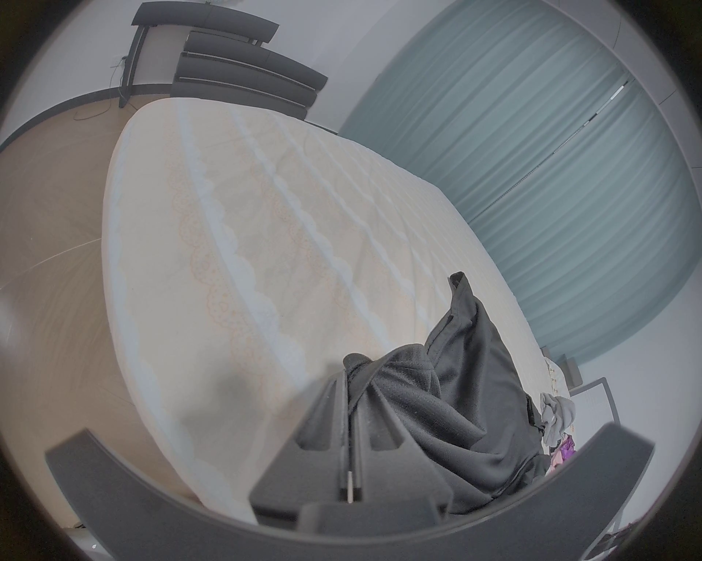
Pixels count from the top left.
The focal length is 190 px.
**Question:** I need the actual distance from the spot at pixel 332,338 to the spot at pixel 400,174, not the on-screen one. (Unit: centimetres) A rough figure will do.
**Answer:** Approx. 61 centimetres.

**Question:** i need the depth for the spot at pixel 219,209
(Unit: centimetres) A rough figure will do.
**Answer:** Approx. 12 centimetres.

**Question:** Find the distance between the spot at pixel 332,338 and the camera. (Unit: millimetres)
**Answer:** Approx. 125 millimetres.

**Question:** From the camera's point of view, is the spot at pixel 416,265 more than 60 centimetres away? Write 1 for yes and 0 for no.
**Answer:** 0

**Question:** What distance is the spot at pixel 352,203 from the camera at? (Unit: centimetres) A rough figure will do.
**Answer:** Approx. 23 centimetres.

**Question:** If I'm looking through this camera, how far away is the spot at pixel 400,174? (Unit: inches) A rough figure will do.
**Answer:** Approx. 22 inches.

